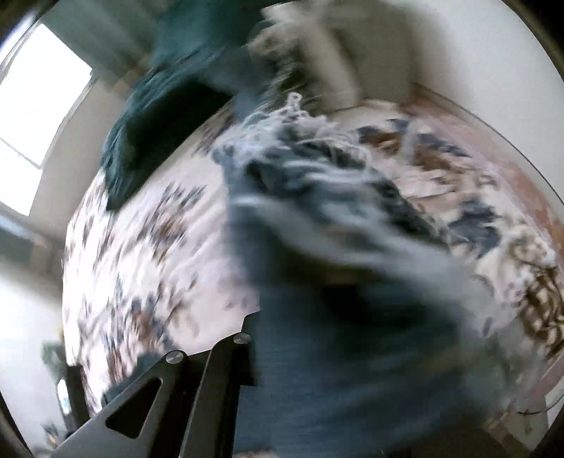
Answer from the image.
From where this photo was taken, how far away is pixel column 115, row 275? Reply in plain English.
Around 0.372 meters.

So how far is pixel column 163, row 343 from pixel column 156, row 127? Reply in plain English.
roughly 0.600 meters

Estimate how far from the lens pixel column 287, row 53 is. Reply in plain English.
Depth: 0.279 meters.

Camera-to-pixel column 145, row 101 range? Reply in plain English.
Roughly 0.466 meters.

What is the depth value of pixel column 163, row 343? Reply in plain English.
It's about 0.257 meters away.

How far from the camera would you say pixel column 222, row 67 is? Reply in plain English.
Around 0.308 meters.

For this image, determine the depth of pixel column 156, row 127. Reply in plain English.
Estimated at 0.522 meters.

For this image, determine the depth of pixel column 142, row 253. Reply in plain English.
Its depth is about 0.349 meters.

